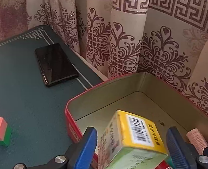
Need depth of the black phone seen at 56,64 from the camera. 34.7 cm
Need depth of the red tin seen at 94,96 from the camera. 23.5 cm
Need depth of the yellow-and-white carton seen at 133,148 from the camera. 8.9 cm
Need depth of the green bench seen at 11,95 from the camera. 27.8 cm
